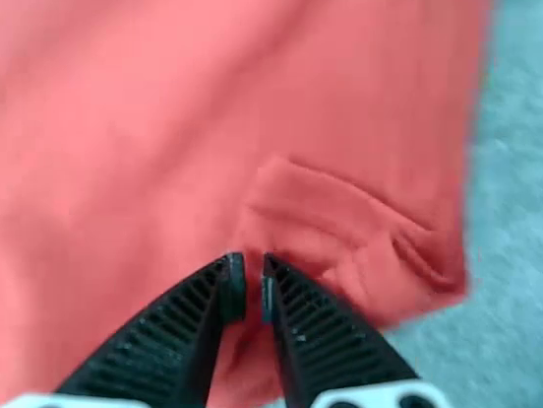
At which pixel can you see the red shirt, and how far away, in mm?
[155, 109], 135 mm

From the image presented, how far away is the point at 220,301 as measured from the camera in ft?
0.391

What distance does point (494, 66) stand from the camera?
0.144 m

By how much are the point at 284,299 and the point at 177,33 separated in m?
0.083

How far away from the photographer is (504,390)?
178mm

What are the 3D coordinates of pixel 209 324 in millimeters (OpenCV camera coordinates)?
(-15, 28, 106)

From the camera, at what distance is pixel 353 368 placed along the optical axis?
0.086m

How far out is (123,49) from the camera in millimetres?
134

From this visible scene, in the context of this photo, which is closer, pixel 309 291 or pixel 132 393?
pixel 132 393

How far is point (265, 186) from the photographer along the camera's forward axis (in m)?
0.137

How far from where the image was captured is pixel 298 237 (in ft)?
0.454

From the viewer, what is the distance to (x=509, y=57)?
0.475ft

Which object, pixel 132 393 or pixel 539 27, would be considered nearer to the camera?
pixel 132 393

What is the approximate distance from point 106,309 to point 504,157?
141 millimetres

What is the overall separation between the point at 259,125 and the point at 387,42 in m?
0.045

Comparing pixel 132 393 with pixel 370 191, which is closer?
pixel 132 393

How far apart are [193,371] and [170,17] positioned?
0.099 meters

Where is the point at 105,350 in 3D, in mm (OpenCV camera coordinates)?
(-33, 29, 90)
